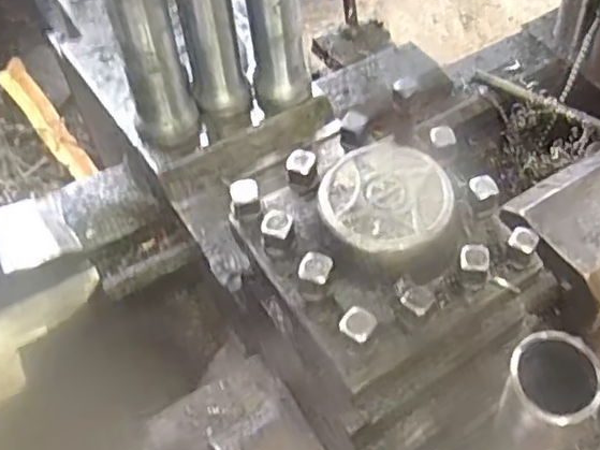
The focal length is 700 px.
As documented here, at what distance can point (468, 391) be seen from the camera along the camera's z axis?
19.71 inches

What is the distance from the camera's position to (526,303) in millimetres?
552

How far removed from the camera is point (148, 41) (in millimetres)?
601

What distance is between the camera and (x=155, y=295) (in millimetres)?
742

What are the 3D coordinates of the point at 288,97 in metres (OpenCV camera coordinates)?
(-0.009, -0.129, 0.700)

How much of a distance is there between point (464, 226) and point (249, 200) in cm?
14.0

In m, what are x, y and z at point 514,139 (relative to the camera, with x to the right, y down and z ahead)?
(0.271, -0.108, 0.837)

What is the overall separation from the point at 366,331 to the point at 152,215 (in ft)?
1.257

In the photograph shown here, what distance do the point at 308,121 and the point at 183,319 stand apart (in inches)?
9.32

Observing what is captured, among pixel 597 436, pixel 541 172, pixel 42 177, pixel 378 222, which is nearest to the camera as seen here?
pixel 378 222

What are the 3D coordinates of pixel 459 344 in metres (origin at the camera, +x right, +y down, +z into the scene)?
(0.113, 0.082, 0.482)

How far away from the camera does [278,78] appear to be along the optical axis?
0.687m

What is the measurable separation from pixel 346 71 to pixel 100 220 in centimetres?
31.1

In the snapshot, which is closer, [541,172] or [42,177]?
[541,172]

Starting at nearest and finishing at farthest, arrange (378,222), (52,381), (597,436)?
(378,222), (597,436), (52,381)

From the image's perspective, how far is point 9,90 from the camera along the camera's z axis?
1.904 meters

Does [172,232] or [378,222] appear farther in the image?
[172,232]

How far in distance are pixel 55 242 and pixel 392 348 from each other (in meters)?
0.229

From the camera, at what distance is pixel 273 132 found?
704mm

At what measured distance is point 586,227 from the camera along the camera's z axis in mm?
540

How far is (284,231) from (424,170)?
0.094 m

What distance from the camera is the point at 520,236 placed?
1.412 feet
